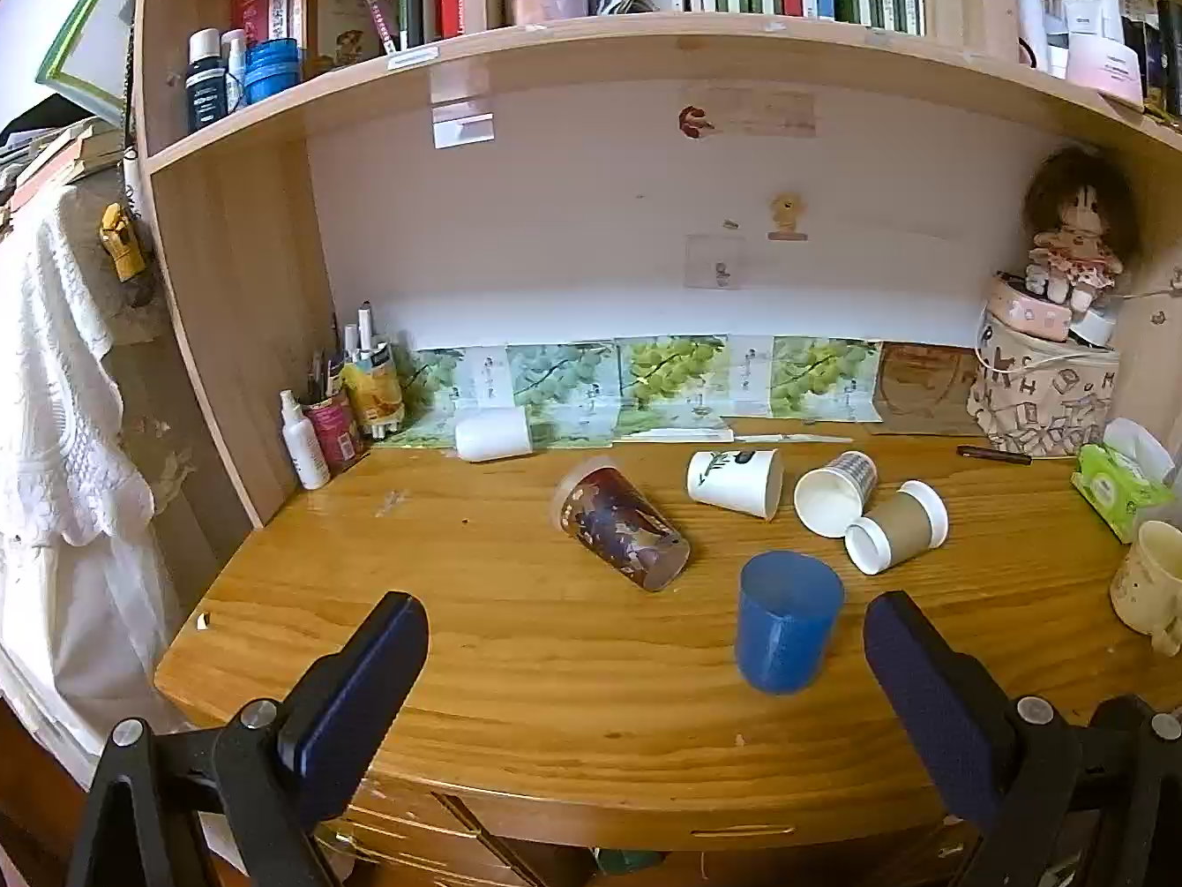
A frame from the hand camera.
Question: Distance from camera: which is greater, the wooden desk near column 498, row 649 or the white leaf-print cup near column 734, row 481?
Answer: The white leaf-print cup

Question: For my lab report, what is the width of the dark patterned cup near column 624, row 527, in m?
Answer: 0.067 meters

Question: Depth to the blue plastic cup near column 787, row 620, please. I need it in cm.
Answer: 31.7 centimeters

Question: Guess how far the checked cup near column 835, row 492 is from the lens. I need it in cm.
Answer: 50.0 centimeters

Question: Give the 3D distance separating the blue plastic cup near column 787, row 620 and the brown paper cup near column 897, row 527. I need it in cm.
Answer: 19.6 centimeters

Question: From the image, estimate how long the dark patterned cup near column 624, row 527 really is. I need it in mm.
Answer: 134 millimeters

